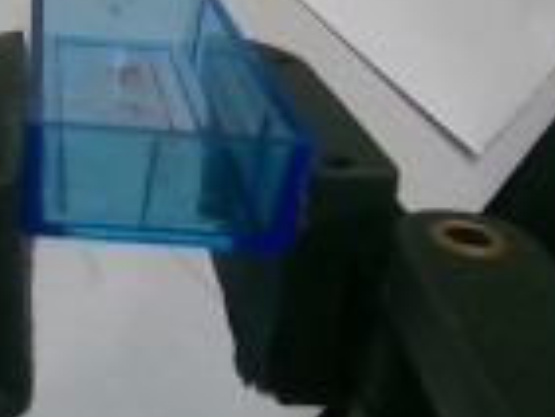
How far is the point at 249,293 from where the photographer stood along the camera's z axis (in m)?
0.10

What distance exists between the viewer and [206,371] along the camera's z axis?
19.6cm

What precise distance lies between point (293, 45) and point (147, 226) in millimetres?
171

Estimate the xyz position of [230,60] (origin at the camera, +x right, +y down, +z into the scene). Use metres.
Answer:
(-0.006, -0.019, 0.113)

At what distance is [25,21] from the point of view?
0.712ft

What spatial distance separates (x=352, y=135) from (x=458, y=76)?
0.18m

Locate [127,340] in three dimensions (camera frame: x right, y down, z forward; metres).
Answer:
(-0.034, 0.030, 0.190)

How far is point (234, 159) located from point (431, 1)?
0.687 feet

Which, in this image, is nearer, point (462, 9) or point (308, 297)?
point (308, 297)

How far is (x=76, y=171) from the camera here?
88mm

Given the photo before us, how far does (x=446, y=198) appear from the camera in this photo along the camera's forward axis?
252 millimetres

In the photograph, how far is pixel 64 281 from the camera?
0.19m

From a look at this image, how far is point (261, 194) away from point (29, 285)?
0.03 m

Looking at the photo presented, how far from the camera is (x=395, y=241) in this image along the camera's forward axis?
3.45 inches

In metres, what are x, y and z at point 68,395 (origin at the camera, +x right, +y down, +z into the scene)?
(-0.044, 0.040, 0.179)

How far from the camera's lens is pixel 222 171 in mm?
93

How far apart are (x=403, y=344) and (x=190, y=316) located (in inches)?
4.72

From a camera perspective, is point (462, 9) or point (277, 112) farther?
point (462, 9)

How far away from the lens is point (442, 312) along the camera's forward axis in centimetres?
7.7

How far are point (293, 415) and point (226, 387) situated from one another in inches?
0.66
